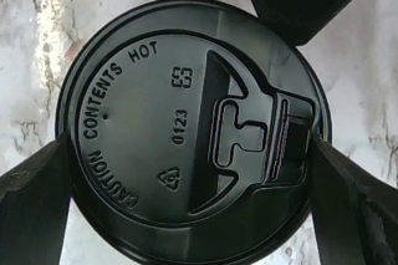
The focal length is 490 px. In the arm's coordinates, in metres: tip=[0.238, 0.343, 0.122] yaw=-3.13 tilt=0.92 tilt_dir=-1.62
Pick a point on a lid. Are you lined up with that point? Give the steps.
Lid: pixel (184, 131)
Spot straight below the gripper: (191, 154)
Offset right in the picture ≈ -0.002 m
Offset up in the picture ≈ 0.007 m
Picture right, in the arm's axes = (cos(yaw), sin(yaw)) = (cos(-3.13), sin(-3.13)) = (-1.000, -0.012)
Picture up, in the arm's axes = (-sin(yaw), cos(yaw)) = (0.012, -1.000)
Move = offset right × picture right + offset up × picture up = -0.002 × (-1.000, -0.012) + 0.007 × (0.012, -1.000) = (0.002, -0.007) m
Target = tip + move = (0.238, 0.343) + (0.002, -0.007) = (0.240, 0.336) m
Distance to move = √(0.002² + (-0.007)²) = 0.007 m
Lined up (within 0.02 m)? 0.007 < 0.02, so yes
